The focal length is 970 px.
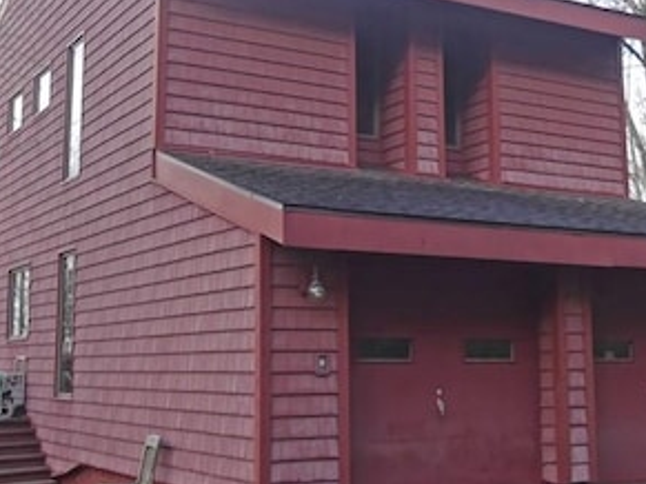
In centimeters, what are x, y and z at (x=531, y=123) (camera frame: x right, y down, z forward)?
(245, -139, 1129)

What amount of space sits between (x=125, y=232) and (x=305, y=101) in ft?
7.53

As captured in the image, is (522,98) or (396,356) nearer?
(396,356)

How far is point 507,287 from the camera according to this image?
29.8ft

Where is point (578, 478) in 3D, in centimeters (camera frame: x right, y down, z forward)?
(231, 213, 882)

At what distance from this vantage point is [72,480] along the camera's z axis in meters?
11.4

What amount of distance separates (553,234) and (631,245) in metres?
0.90

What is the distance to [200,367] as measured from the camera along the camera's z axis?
8374 mm

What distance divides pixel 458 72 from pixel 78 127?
4.60 metres

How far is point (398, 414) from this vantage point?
328 inches

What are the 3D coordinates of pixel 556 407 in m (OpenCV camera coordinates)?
(2.13, 1.50, 8.88)

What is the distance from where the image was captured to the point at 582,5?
11572 mm

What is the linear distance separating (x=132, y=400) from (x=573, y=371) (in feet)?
14.1

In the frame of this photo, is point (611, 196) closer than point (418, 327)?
No

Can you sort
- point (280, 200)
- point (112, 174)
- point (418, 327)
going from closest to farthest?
point (280, 200), point (418, 327), point (112, 174)

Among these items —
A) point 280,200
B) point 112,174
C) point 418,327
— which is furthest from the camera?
point 112,174

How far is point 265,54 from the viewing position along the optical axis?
976 cm

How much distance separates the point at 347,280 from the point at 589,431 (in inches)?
113

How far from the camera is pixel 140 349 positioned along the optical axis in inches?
380

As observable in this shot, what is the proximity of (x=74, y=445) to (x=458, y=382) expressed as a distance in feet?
15.7

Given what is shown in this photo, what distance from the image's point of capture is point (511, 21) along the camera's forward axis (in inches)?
441

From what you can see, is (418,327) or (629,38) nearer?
(418,327)

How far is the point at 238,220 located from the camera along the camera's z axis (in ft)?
25.0
